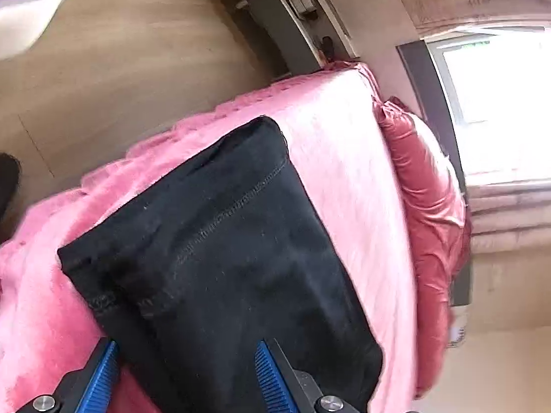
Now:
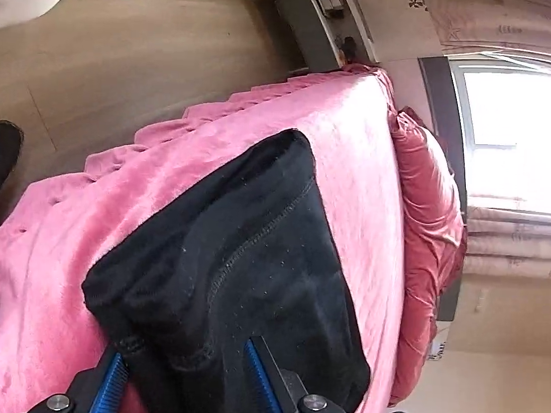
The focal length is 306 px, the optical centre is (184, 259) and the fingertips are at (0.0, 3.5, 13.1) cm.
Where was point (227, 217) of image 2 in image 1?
[197, 191]
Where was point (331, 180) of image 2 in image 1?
[315, 165]
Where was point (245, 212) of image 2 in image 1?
[215, 186]
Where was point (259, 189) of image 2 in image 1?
[227, 166]
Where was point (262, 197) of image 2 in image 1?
[231, 172]
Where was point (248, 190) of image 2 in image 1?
[216, 167]
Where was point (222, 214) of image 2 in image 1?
[192, 189]
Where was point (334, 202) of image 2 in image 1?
[321, 186]
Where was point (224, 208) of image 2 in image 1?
[193, 183]
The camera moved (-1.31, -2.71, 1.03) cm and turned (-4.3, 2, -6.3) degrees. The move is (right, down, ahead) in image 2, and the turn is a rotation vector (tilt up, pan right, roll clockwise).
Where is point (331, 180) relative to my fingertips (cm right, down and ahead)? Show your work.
In image 1: (315, 165)
Lens distortion: noticeable, but triangulation still works here
Without the rotation = (315, 165) rotated by (4.3, -2, 6.3) degrees = (316, 156)
Disparity in y = 156 - 180 = -24 px
Pixels from centre = 156 - 259 = -103 px
Depth = (focal length × move down - pixels from centre × move ahead) / disparity = (306 × (-2.71) - (-103) × 1.03) / (-24) = (-829.26 - (-106.09)) / (-24) = -723.17 / (-24) = 30.1 cm
Right of the camera ≈ 16.1 cm
Down from the camera ≈ -8.7 cm
From the fingertips = (right, down, depth) - fingertips = (16.1, -8.7, 30.1) - (0.0, 3.5, 13.1) = (16.1, -12.2, 17.0) cm
Is that point where the fingertips would close? no
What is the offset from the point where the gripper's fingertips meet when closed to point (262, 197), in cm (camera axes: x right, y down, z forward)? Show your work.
In image 1: (231, 172)
Lens distortion: small
Without the rotation = (231, 172) rotated by (4.3, -2, 6.3) degrees = (232, 152)
Disparity in y = 152 - 197 = -45 px
Pixels from centre = 152 - 259 = -107 px
Depth = (focal length × move down - pixels from centre × move ahead) / disparity = (306 × (-2.71) - (-107) × 1.03) / (-45) = (-829.26 - (-110.21)) / (-45) = -719.05 / (-45) = 16.0 cm
Right of the camera = (x - centre x) × depth / focal length = (262 - 184) × 16.0 / 306 = 4.1 cm
Down from the camera = (y - centre y) × depth / focal length = (197 - 259) × 16.0 / 306 = -3.2 cm
From the fingertips = (right, down, depth) - fingertips = (4.1, -3.2, 16.0) - (0.0, 3.5, 13.1) = (4.1, -6.7, 2.9) cm
Is that point where the fingertips would close? no
